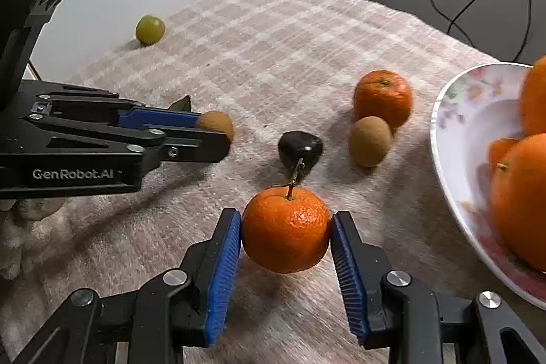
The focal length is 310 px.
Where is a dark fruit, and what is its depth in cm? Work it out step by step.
Pixel: (295, 145)
Opposite edges: (280, 139), (315, 163)
Apparent span = sqrt((315 - 280)**2 + (163 - 139)**2) = 42 px
True span ~ 2.4 cm
Depth = focal length * true span / apparent span = 310 * 2.4 / 42 = 17.7 cm
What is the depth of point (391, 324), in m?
0.063
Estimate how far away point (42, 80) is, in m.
0.302
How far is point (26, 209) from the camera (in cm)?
12.0
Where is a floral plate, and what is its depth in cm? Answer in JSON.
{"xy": [477, 108], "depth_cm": 17.5}
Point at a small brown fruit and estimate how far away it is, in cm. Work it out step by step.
Pixel: (369, 138)
Opposite edges: (370, 116), (370, 166)
Apparent span = 166 - 116 = 50 px
True span ~ 2.9 cm
Depth = focal length * true span / apparent span = 310 * 2.9 / 50 = 18.0 cm
